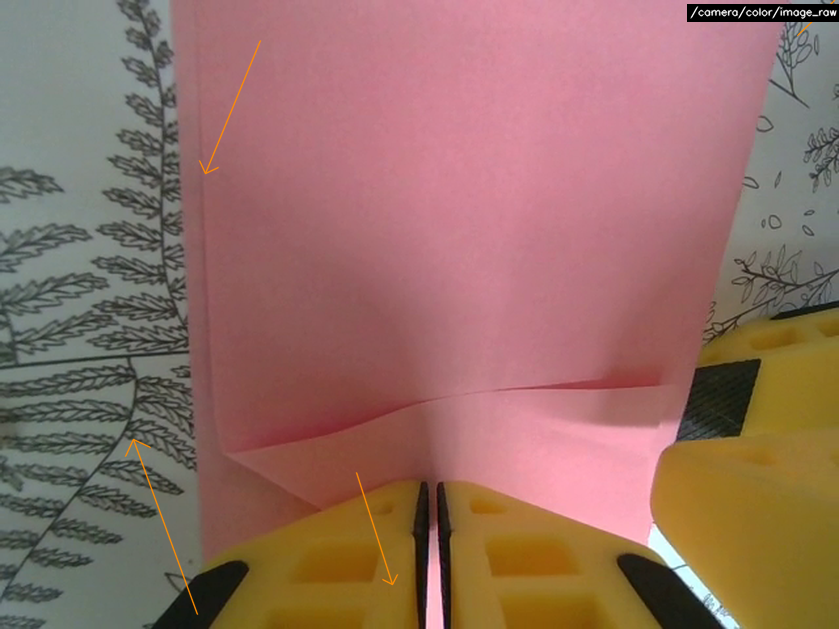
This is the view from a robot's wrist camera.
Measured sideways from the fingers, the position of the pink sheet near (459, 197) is 0.4 centimeters to the right.
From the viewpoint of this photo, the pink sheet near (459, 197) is 8.1 centimeters away.
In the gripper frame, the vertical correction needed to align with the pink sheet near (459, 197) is 5.3 centimeters up.
